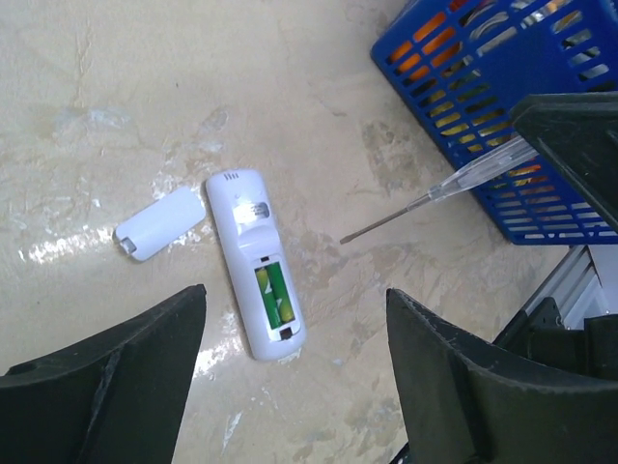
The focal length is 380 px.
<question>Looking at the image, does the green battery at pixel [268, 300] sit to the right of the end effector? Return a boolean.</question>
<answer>False</answer>
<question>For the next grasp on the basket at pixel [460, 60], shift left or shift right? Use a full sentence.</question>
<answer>To bring the tool in line with the basket at pixel [460, 60], nudge it right.</answer>
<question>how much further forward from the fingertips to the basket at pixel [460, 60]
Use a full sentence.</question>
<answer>The approach depth from the fingertips to the basket at pixel [460, 60] is about 281 millimeters.</answer>
